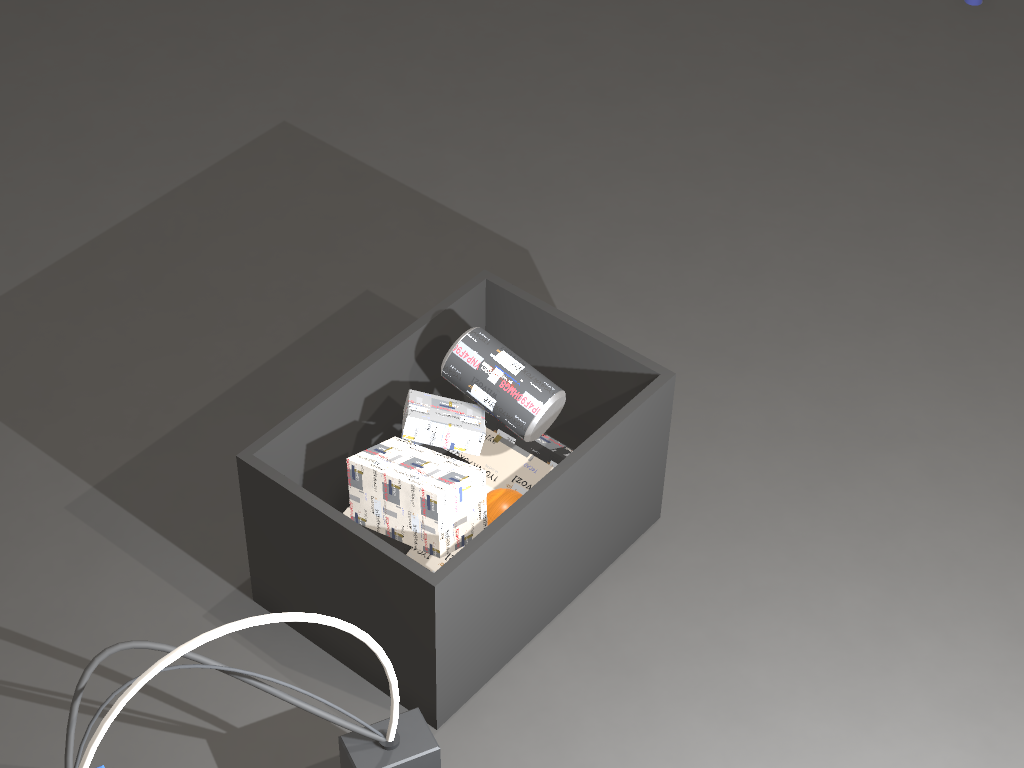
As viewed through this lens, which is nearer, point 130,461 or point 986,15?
point 130,461

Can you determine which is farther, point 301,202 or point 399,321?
point 301,202

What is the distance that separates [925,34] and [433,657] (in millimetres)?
1486

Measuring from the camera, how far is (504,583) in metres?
1.80

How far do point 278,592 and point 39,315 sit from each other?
23.44 inches

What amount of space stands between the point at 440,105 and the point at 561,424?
742mm

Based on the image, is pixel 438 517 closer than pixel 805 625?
Yes

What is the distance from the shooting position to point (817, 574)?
1.99 meters

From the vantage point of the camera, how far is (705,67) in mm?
2712

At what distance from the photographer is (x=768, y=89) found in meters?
2.67

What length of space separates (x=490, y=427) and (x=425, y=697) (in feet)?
1.12

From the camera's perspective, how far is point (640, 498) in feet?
6.48

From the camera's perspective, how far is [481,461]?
197.0 centimetres

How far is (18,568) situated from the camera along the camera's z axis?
1.97m

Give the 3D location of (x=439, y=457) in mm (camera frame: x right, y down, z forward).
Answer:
(-72, 73, 1811)

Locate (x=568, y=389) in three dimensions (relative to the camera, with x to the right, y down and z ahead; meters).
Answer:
(0.062, 0.006, 2.012)

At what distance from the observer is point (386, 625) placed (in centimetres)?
178.1
